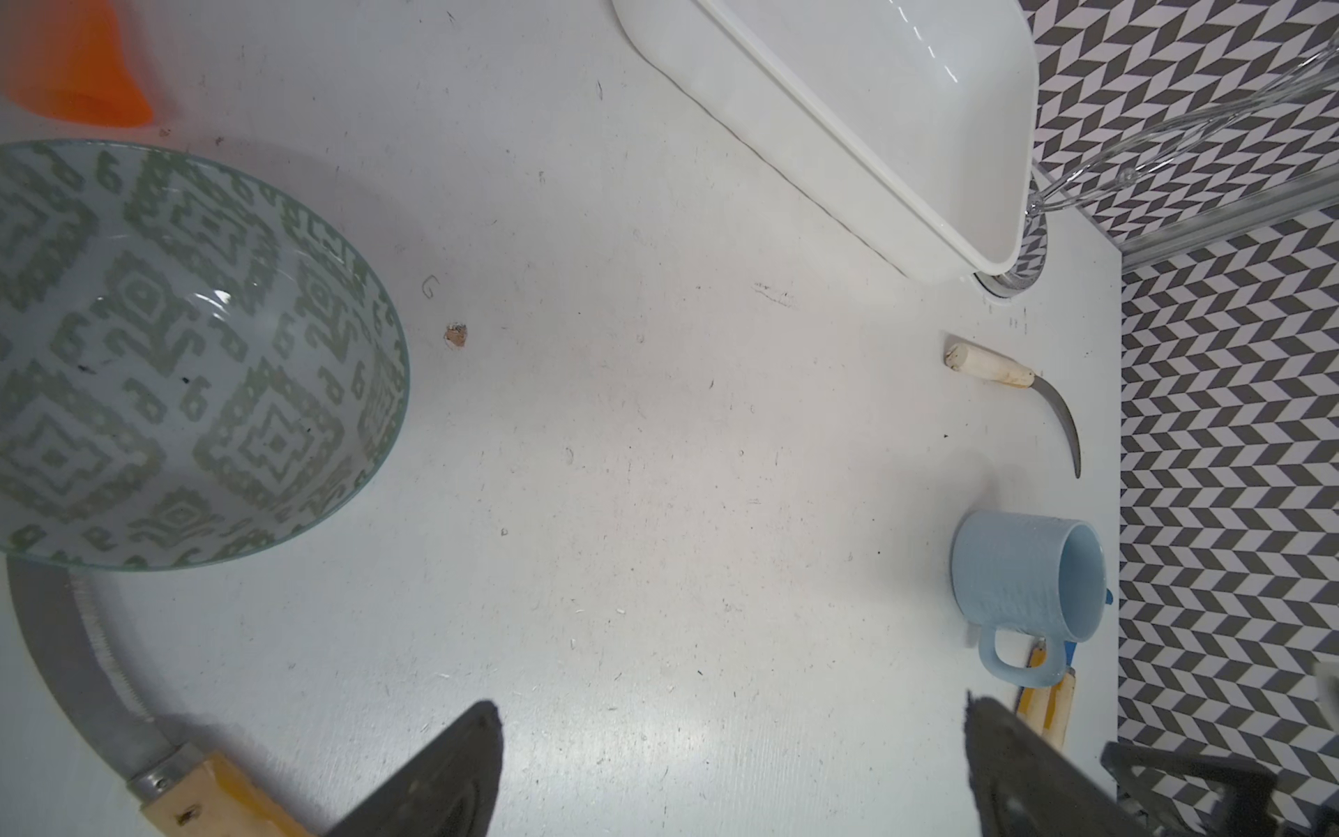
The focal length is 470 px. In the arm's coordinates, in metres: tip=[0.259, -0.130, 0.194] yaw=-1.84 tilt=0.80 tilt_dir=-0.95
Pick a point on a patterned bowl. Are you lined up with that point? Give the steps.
Patterned bowl: pixel (182, 347)
Going straight down, the gripper lands at: (521, 588)
Gap right in the image ≈ -0.126 m
Gap up in the image ≈ 0.094 m
Image right, in the arm's axes = (cos(yaw), sin(yaw)) = (cos(-1.84), sin(-1.84)) = (-0.266, -0.964)
Image up, in the arm's axes = (-sin(yaw), cos(yaw)) = (0.964, -0.266)
Move = gap right × image right + gap up × image up = -0.126 × (-0.266, -0.964) + 0.094 × (0.964, -0.266) = (0.124, 0.096) m
New position = tip + move = (0.259, -0.130) + (0.124, 0.096) = (0.383, -0.034) m
Length of the move = √(0.124² + 0.096²) = 0.157 m
Lined up (within 0.02 m)? 0.157 ≥ 0.02, so no
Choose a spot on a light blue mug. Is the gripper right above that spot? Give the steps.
Light blue mug: pixel (1028, 580)
Going straight down, the gripper lands at: (521, 588)
Gap right in the image ≈ 0.373 m
Gap up in the image ≈ -0.016 m
Image right, in the arm's axes = (cos(yaw), sin(yaw)) = (cos(-1.84), sin(-1.84)) = (-0.266, -0.964)
Image up, in the arm's axes = (-sin(yaw), cos(yaw)) = (0.964, -0.266)
Move = gap right × image right + gap up × image up = 0.373 × (-0.266, -0.964) + (-0.016) × (0.964, -0.266) = (-0.115, -0.355) m
New position = tip + move = (0.259, -0.130) + (-0.115, -0.355) = (0.144, -0.485) m
Length of the move = √((-0.115)² + (-0.355)²) = 0.373 m
Lined up (within 0.02 m)? 0.373 ≥ 0.02, so no
